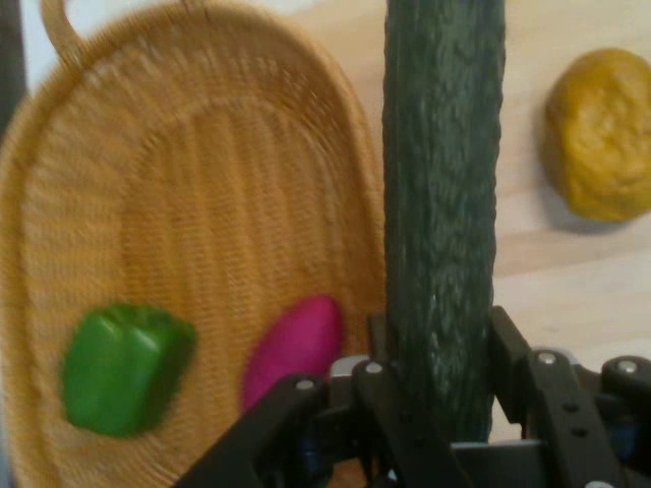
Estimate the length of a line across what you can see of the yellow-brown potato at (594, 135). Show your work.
Physical size: about 9.0 cm
Opposite edges: (594, 50), (594, 220)
Size in the image = 220 - 50 = 170 px
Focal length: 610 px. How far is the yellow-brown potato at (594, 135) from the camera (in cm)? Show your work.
Depth = focal length * physical size / size in the image = 610 * 9.0 / 170 = 32.3 cm
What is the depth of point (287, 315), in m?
0.361
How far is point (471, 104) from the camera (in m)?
0.150
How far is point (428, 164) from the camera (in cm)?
15.2
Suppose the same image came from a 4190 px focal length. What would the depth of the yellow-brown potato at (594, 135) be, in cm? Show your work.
Depth = focal length * physical size / size in the image = 4190 * 9.0 / 170 = 221.8 cm
